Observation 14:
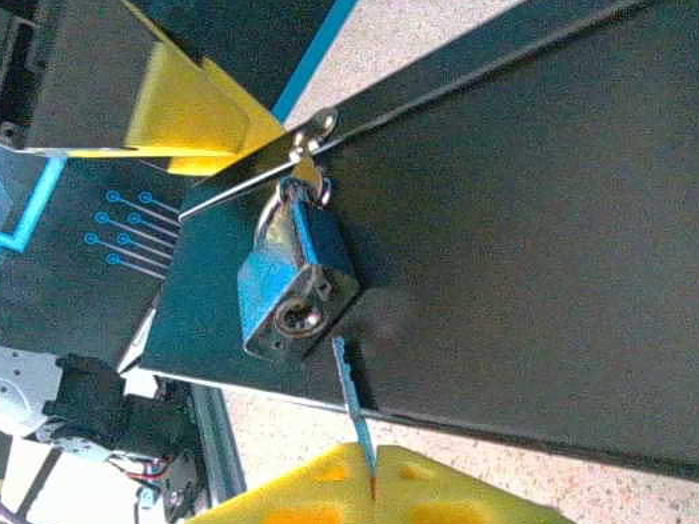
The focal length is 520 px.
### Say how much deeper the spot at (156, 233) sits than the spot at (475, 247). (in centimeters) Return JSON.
{"estimate_cm": 69.8}

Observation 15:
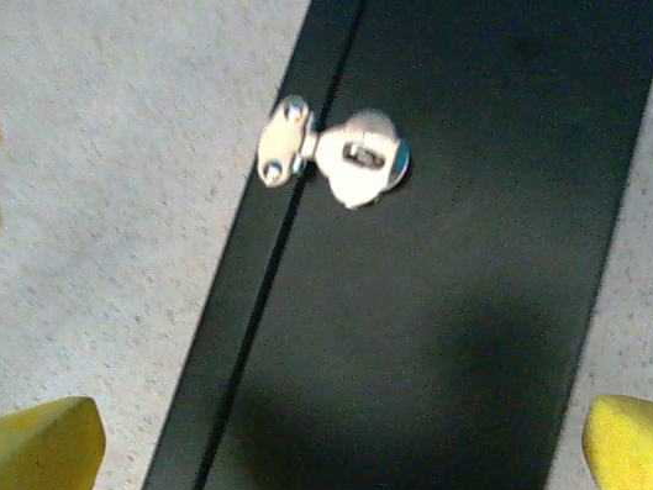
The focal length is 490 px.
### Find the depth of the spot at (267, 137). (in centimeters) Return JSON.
{"estimate_cm": 12.7}

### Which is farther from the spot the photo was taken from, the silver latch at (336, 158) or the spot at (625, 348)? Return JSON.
{"estimate": "spot at (625, 348)"}

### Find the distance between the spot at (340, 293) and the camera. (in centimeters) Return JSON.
{"estimate_cm": 11.4}

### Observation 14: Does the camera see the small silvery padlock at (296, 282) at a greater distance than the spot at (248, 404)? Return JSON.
{"estimate": false}

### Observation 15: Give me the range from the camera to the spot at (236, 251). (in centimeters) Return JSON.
{"estimate_cm": 12.5}

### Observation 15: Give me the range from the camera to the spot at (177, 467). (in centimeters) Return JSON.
{"estimate_cm": 11.9}

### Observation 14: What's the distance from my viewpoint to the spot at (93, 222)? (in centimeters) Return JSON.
{"estimate_cm": 76.1}

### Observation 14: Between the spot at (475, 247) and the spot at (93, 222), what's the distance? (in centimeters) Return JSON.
{"estimate_cm": 76.8}

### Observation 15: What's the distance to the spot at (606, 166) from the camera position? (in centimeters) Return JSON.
{"estimate_cm": 10.0}

